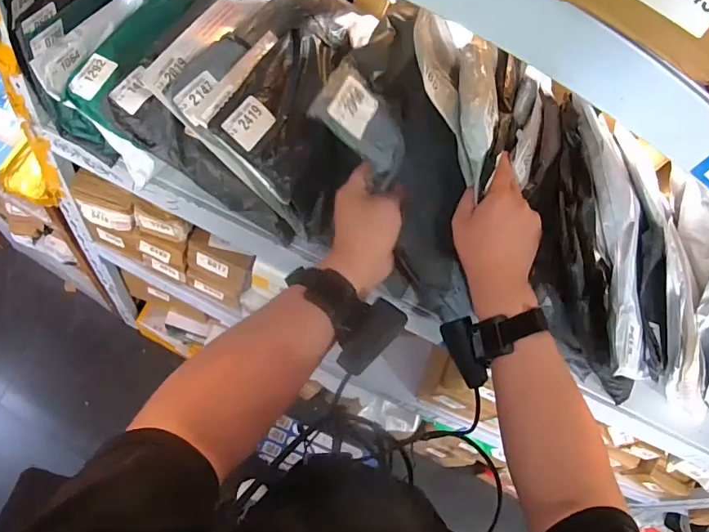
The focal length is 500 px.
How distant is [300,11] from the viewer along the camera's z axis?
0.595 m

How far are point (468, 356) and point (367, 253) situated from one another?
0.140 meters

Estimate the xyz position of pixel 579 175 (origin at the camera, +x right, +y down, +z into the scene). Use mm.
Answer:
(261, -106, 535)

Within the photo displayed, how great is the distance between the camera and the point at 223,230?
1.971ft

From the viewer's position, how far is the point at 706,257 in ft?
2.007

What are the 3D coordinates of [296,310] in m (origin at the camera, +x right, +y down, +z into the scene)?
(-0.048, 0.037, 0.413)

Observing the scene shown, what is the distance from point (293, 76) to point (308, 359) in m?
0.322

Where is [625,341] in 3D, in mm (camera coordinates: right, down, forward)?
(291, 79, 478)

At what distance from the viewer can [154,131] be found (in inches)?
19.85

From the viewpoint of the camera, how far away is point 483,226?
0.448 metres

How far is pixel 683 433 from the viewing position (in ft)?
2.129

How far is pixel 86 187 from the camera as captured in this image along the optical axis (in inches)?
28.05

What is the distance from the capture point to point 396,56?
49.7 cm

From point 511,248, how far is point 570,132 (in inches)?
8.63

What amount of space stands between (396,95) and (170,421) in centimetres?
37.7

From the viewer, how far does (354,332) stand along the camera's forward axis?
43.1 cm

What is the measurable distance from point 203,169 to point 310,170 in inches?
4.69

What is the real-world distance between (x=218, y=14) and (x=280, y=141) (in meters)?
0.181
